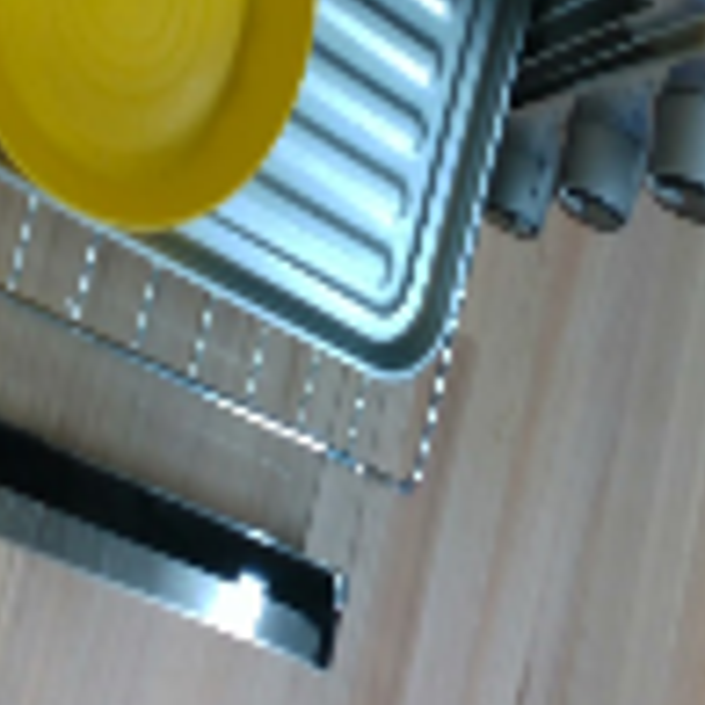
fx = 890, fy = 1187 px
What's the distance to the spot at pixel (490, 83) from the camera position? (Unit: centimetres) Digits only.
36.6

Depth to the yellow dish at pixel (119, 25), please. (Unit: centimetres) Digits only.
32.1

Where along the depth axis is the ribbed baking sheet at pixel (388, 148), counting from the camera? (Unit: centimetres) Digits only.
36.1

